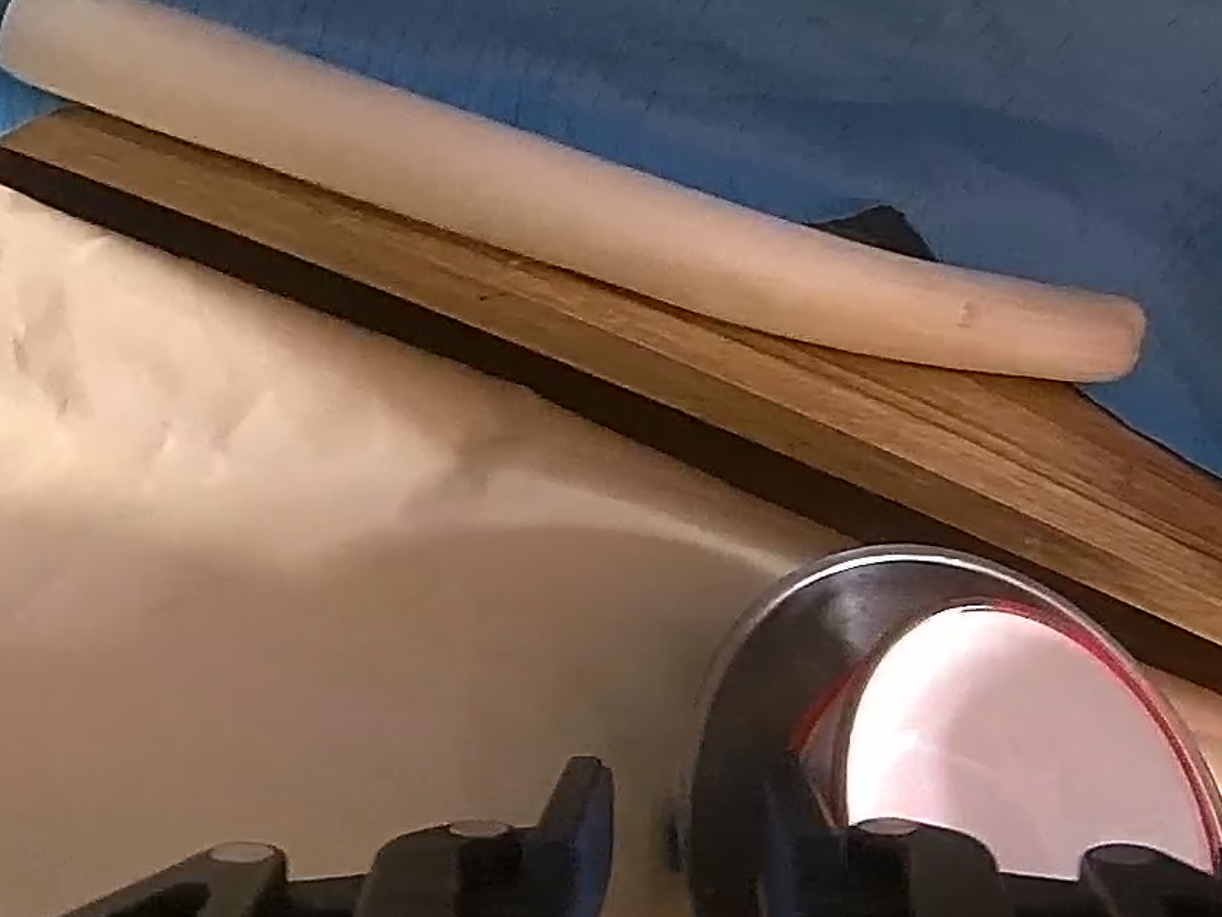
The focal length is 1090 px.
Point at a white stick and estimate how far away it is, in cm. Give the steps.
Location: (437, 165)
Opposite edges: (546, 262), (580, 154)
Apparent size = √((580 − 546)² + (262 − 154)²) = 113 px
Physical size ≈ 1.9 cm
Depth = focal length × physical size / apparent size = 1090 × 1.9 / 113 = 18.3 cm
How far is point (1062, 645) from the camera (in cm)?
16.9
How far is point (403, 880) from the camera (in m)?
0.09
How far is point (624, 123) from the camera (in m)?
0.21
